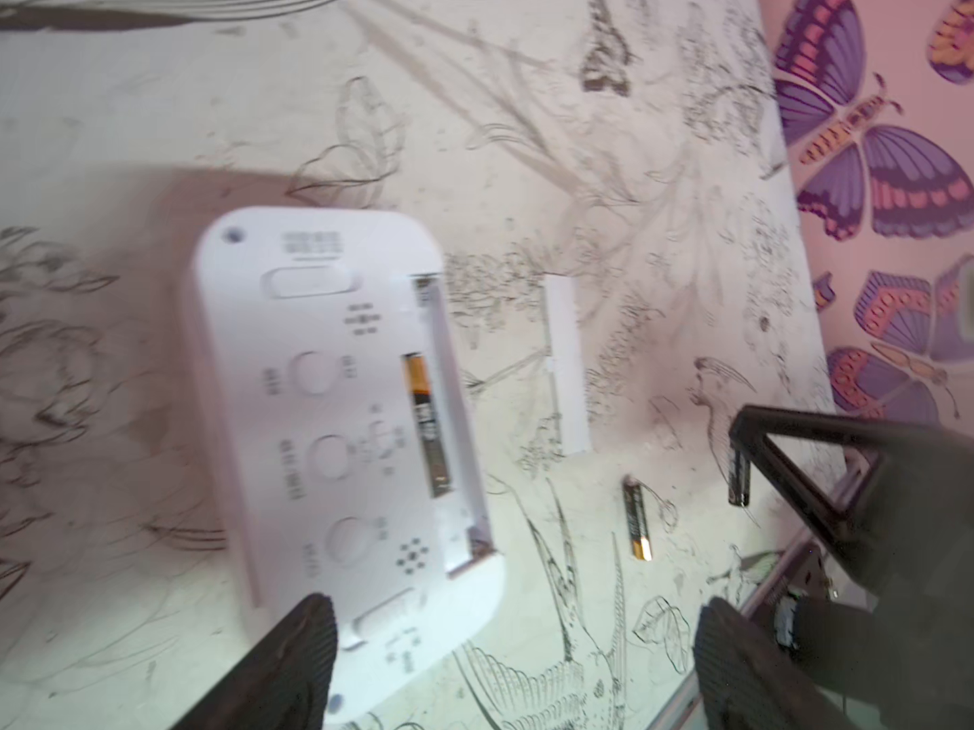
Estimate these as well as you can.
Query: Which way, left or right, should the robot turn its wrist to bring the loose battery at (637,518) to the middle of the picture?
Result: right
Query: Suppose the picture is shown in a mirror. Does the loose battery at (637,518) then appear on the left?
Result: yes
Query: If they were exactly equal in size, which would fill more of the frame: the seated battery at (429,430) or the white cover strip?
Result: the seated battery
Query: Stretching a string straight from the camera to each, which of the white cover strip or the seated battery at (429,430) needs less string?
Result: the seated battery
